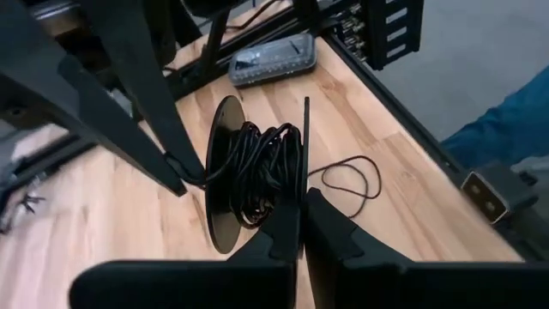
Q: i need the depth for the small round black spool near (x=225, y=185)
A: Somewhere near 5.0 inches.
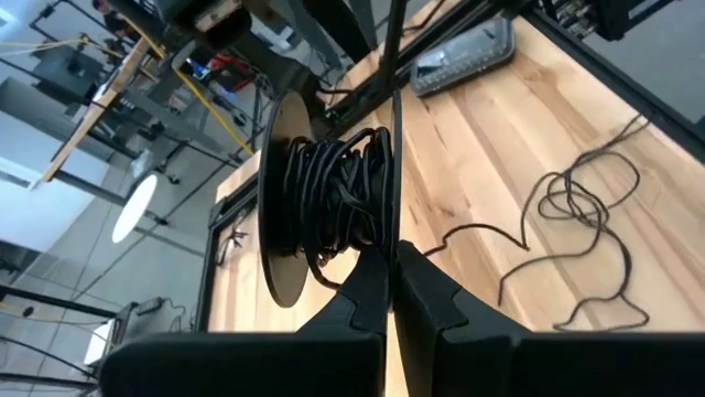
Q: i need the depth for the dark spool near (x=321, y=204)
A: Somewhere near 4.6 inches.
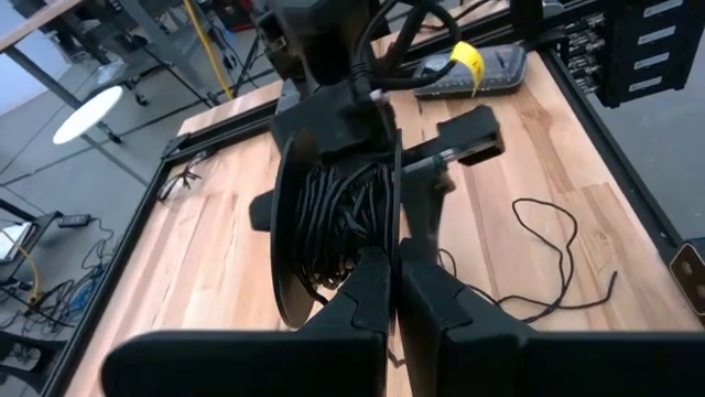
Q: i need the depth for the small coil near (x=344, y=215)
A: Somewhere near 4.8 inches.
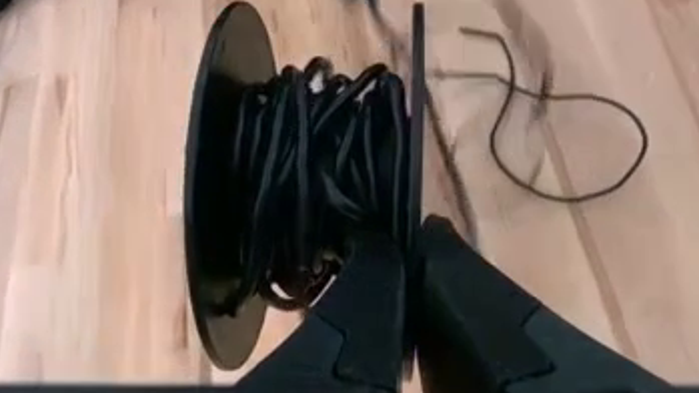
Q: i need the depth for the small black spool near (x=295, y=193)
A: Somewhere near 4.8 inches.
